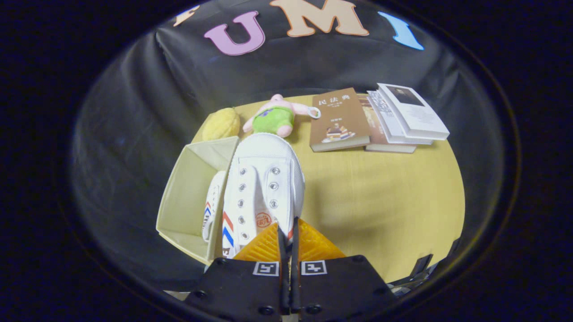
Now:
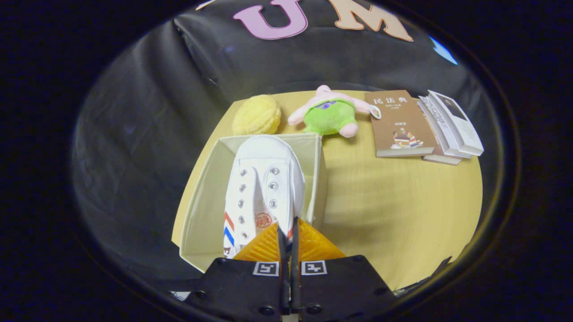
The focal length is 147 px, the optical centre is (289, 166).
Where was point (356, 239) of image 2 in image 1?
hidden
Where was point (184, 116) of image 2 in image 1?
[168, 129]
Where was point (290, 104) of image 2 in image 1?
[248, 114]
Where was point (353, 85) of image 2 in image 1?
[310, 90]
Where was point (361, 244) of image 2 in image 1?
hidden
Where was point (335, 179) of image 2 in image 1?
hidden
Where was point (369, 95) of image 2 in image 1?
[316, 98]
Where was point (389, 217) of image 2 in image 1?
[325, 203]
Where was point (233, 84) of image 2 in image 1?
[208, 98]
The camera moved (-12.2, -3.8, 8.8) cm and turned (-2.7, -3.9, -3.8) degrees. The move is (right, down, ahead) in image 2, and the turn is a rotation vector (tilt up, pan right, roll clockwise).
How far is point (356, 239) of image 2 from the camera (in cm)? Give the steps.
Match in image 1: hidden, so can't triangulate
Depth ≈ 26.6 cm
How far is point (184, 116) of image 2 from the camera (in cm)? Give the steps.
Match in image 1: (168, 129)
Lens distortion: too large to triangulate
Depth ≈ 61.3 cm
